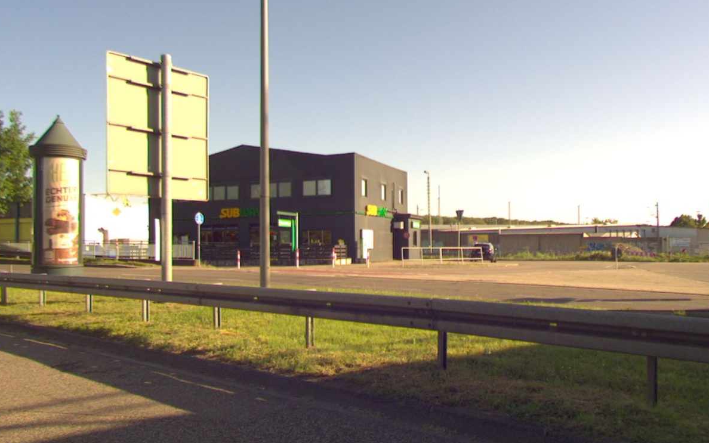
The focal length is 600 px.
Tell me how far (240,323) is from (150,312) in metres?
3.24

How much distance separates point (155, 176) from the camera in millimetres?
13808

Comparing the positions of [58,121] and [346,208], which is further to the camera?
[346,208]

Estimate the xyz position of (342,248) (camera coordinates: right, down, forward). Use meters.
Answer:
(-0.72, 1.71, 37.85)

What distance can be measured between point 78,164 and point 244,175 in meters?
23.7

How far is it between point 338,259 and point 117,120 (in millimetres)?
25083

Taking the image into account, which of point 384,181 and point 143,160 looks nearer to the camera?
point 143,160

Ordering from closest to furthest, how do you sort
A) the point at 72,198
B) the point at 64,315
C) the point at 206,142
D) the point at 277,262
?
the point at 64,315
the point at 206,142
the point at 72,198
the point at 277,262

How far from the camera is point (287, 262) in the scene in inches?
1531

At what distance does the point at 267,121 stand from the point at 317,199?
29.7 metres

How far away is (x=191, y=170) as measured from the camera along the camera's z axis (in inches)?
575

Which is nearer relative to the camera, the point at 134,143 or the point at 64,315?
the point at 64,315

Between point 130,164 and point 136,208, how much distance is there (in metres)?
52.0

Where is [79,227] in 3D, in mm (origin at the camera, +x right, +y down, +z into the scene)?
(-9161, 204, 20538)

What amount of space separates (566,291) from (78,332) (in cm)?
1273

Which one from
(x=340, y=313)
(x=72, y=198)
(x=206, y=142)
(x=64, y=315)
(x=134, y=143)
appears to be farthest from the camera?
(x=72, y=198)

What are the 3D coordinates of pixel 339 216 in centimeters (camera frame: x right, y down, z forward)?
(-97, -34, 4081)

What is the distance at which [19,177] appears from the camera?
39906mm

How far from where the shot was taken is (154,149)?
13876 mm

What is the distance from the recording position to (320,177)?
41.5m

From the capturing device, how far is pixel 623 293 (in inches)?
632

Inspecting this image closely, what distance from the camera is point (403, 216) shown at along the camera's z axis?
153ft

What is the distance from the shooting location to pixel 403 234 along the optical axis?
46.9 meters
